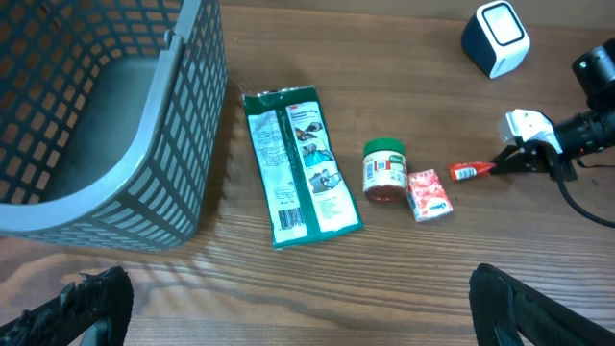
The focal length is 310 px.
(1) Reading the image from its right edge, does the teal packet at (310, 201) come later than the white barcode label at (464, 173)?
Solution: yes
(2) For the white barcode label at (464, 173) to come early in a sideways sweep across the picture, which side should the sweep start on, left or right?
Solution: right
